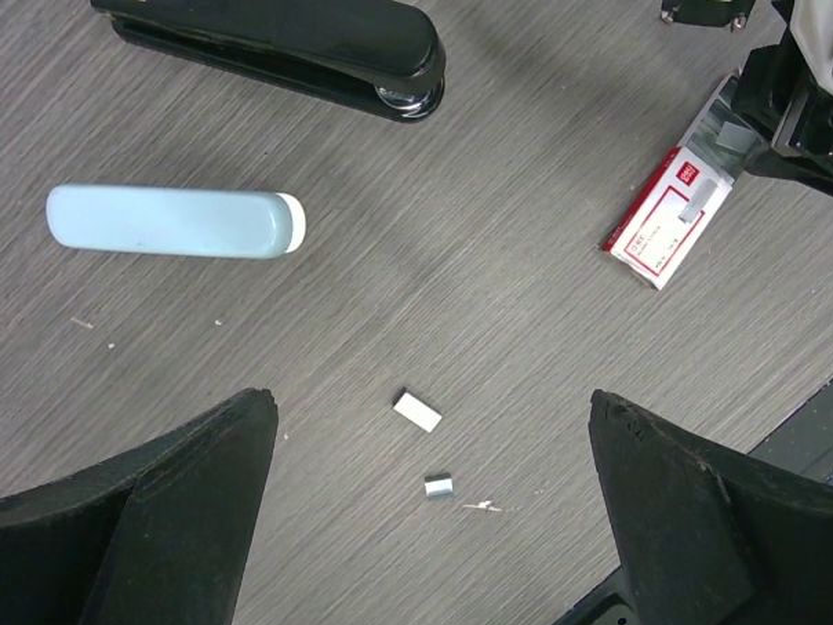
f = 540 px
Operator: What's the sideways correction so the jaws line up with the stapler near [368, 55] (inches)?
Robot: Left 0.9in
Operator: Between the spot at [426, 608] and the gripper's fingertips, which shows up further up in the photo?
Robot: The gripper's fingertips
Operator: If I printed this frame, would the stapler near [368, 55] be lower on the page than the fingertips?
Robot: No
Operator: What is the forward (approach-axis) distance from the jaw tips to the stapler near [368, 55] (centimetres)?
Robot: 13.1cm
